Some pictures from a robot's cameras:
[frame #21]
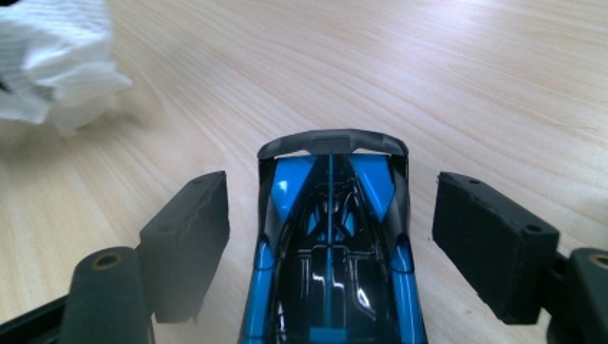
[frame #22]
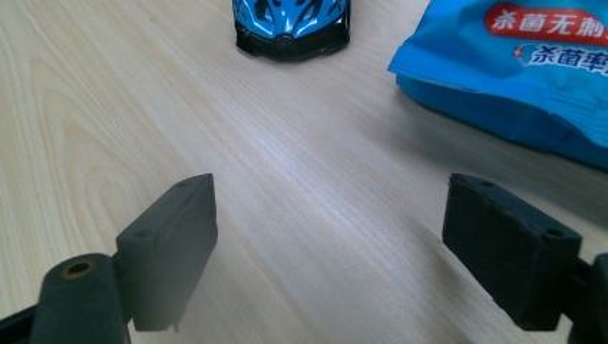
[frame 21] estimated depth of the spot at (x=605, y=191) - 149 millimeters
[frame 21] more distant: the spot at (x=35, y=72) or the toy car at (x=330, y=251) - the spot at (x=35, y=72)
